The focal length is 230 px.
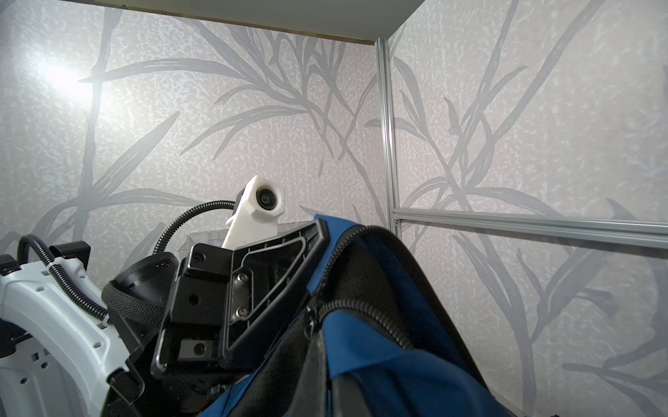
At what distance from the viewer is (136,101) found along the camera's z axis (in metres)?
0.58

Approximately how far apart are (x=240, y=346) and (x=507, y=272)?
1.979 feet

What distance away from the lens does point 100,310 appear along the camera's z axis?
0.798 feet

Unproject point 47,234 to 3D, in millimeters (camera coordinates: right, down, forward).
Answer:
(-633, 51, 533)

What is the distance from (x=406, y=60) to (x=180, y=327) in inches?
33.31

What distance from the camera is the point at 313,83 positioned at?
74.1 centimetres

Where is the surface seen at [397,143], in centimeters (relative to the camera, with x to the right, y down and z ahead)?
(24.8, -21.6, 81.0)

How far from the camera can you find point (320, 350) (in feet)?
0.27

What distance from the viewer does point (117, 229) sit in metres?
0.58

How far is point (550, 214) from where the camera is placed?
0.44 meters

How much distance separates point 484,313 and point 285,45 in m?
0.88

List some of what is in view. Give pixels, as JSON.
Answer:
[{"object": "zipper teeth", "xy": [369, 309]}]

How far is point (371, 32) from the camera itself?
75.7cm

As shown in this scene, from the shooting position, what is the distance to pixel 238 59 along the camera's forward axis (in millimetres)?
662

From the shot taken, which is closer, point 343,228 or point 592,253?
point 343,228

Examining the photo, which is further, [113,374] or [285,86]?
[285,86]

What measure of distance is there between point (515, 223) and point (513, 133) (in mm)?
173

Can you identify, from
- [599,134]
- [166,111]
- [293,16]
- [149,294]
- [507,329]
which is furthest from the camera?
[293,16]
